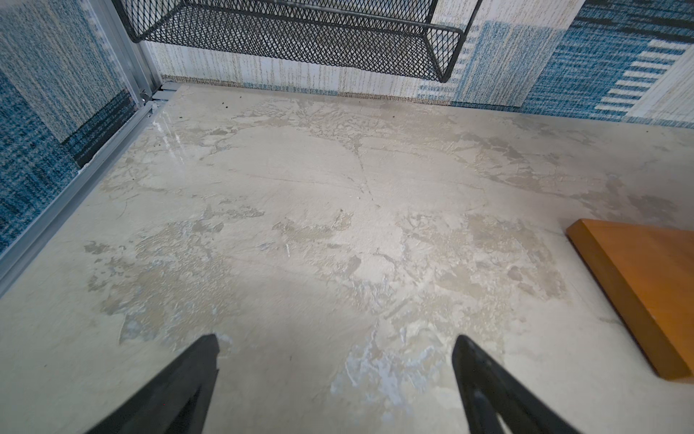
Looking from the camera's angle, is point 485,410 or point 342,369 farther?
point 342,369

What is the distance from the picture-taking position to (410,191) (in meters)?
0.261

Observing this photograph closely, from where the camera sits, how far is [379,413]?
14.3 centimetres

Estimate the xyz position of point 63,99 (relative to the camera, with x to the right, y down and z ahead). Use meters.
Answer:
(-0.308, -0.118, 0.278)

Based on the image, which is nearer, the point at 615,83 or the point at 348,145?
the point at 348,145

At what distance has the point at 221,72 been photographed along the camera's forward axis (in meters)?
0.384

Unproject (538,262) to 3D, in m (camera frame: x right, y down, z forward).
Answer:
(0.185, 0.045, 0.219)

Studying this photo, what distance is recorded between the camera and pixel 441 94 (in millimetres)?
422

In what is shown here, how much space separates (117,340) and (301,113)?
0.959 feet

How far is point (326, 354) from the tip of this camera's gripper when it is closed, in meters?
0.075

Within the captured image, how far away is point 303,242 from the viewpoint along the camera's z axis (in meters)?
0.209

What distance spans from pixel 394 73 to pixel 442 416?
10.73 inches

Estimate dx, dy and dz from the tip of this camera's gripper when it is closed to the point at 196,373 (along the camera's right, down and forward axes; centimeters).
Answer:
(-4.2, -0.3, -1.8)

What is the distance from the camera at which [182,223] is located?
0.211 metres

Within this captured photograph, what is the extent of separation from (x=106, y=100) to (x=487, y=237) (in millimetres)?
497

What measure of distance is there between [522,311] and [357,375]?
0.139 m

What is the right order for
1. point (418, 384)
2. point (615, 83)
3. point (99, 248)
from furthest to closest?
point (615, 83)
point (99, 248)
point (418, 384)

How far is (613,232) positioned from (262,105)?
407mm

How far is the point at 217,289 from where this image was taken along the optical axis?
0.178 meters

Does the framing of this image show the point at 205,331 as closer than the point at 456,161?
Yes

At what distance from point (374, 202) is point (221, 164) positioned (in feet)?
0.547

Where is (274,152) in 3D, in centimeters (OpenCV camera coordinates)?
(-6.8, -6.2, 28.2)

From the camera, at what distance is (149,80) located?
37.2cm

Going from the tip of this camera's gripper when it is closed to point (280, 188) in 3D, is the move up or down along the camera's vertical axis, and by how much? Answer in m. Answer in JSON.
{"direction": "up", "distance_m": 0.071}

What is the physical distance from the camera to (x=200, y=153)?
0.269 m

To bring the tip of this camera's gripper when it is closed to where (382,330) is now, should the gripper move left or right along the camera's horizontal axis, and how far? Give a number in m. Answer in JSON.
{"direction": "right", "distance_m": 0.035}

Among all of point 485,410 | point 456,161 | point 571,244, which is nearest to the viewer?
point 485,410
